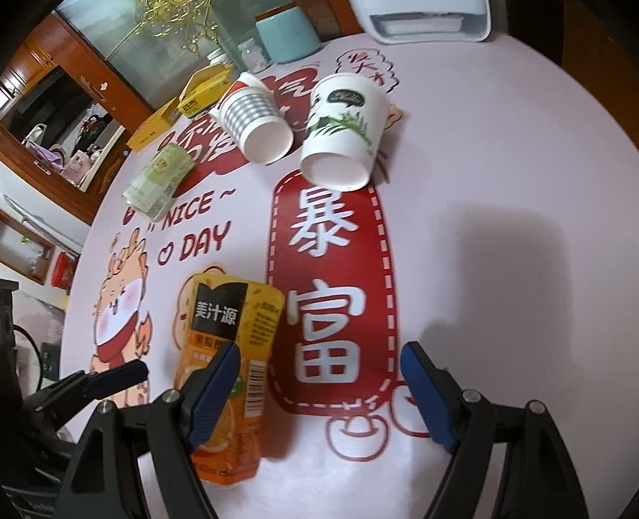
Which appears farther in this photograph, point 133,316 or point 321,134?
point 133,316

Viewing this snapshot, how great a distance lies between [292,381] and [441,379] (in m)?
0.10

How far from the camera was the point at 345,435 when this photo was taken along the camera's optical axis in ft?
0.42

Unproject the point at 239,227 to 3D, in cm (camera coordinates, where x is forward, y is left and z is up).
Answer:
(23.2, 7.6, 3.2)

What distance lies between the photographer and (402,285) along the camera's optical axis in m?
0.16

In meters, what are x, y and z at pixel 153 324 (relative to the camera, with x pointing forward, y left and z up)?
(0.224, 0.180, -0.067)

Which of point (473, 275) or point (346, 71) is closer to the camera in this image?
point (473, 275)

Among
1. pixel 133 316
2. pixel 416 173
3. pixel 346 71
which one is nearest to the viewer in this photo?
pixel 416 173

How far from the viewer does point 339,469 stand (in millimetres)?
118

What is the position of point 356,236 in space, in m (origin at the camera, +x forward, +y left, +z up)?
(0.184, -0.027, 0.017)

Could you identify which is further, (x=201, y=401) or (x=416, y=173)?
(x=416, y=173)

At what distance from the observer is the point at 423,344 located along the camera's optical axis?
13.7 centimetres

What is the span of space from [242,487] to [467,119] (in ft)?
1.28

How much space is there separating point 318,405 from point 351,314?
0.06 meters

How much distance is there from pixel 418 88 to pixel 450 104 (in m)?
0.05

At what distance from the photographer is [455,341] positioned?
13.1 centimetres

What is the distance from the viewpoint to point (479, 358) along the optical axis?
4.75 inches

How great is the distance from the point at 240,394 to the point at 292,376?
4.5 cm

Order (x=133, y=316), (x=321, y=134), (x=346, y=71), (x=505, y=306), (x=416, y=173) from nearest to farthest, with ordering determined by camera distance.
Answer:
(x=505, y=306)
(x=321, y=134)
(x=416, y=173)
(x=133, y=316)
(x=346, y=71)

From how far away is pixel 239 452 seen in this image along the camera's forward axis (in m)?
0.11

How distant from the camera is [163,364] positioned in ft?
0.65

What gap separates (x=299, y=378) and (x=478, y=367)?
4.55 inches

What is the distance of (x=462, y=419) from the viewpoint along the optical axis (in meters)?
0.06
